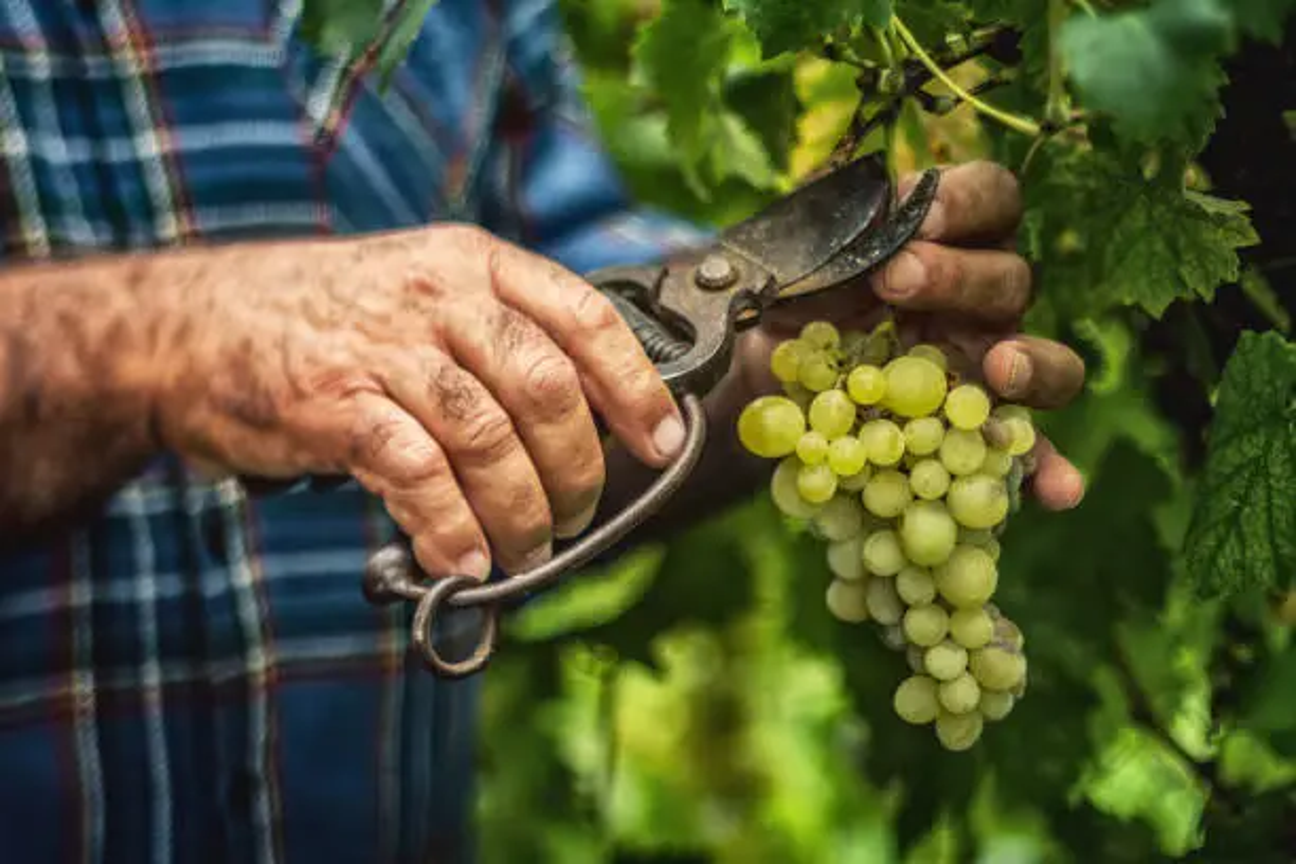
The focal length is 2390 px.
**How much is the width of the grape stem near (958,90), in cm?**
~0.3 centimetres

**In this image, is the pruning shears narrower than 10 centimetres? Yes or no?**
yes

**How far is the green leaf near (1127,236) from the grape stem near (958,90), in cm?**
~6.8 centimetres

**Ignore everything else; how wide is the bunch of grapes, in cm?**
~6.9 centimetres

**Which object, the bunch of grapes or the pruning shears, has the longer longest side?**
the pruning shears

